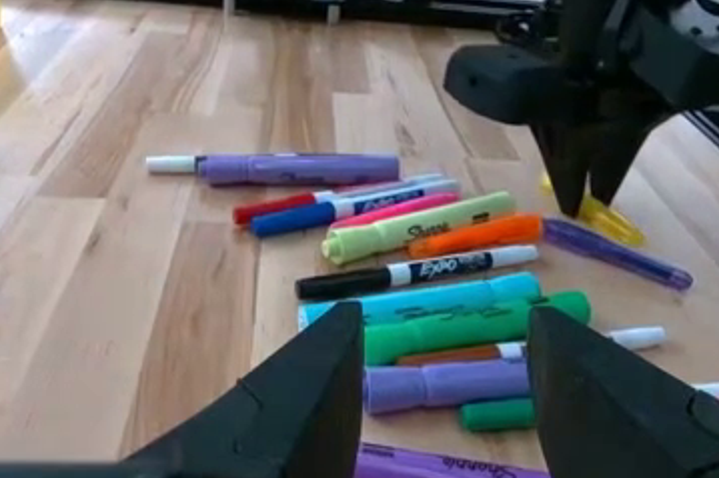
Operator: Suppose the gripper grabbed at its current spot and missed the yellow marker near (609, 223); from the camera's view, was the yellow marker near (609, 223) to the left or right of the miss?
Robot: right
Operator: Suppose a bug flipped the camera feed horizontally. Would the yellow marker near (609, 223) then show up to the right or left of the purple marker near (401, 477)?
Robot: left
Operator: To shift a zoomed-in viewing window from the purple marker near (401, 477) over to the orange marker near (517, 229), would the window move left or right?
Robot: right
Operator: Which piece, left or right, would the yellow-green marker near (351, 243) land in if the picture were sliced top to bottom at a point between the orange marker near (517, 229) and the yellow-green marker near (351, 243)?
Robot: left
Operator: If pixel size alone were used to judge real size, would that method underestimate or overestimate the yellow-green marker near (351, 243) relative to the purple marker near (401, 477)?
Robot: underestimate
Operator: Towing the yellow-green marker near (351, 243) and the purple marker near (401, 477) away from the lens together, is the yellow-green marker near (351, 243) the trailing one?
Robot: no
